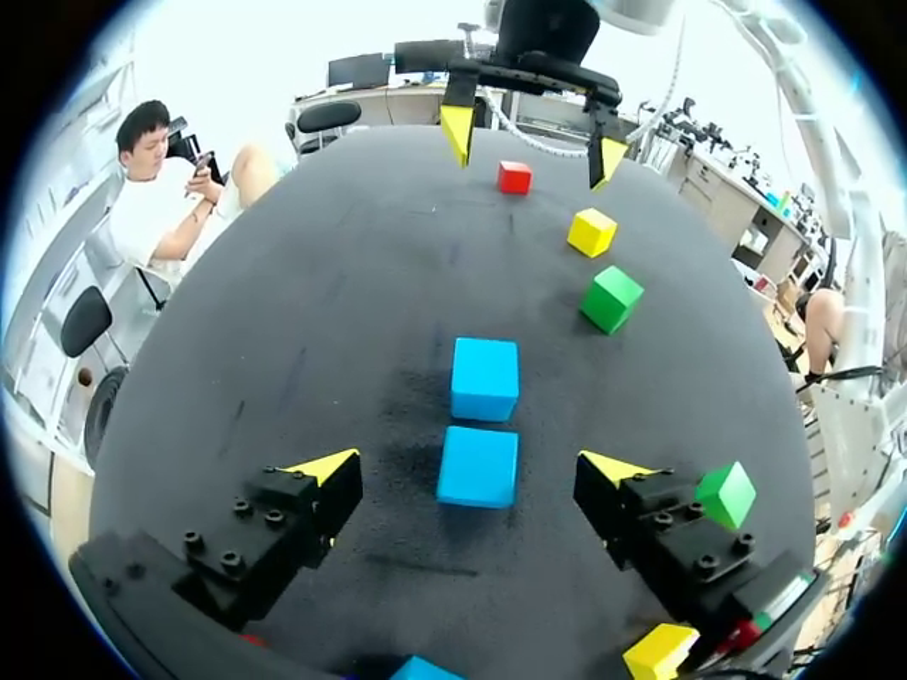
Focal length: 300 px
the blue cube near (486,364) measured width (centimeters)	2.9
depth at the yellow cube near (593,230) (centimeters)	22.5
farther from viewpoint the blue cube near (486,364) vs the green cube near (612,296)	green cube
